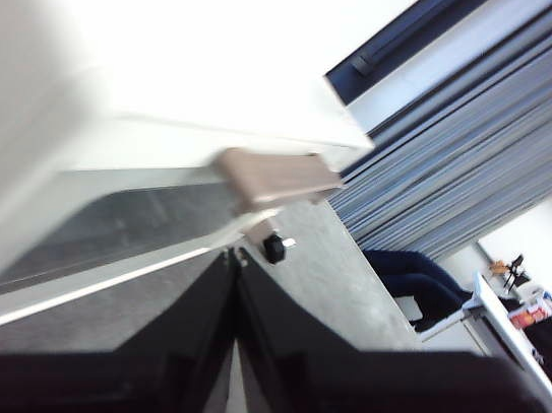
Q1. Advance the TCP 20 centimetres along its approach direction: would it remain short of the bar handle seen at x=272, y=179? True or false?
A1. false

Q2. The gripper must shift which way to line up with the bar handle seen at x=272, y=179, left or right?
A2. right

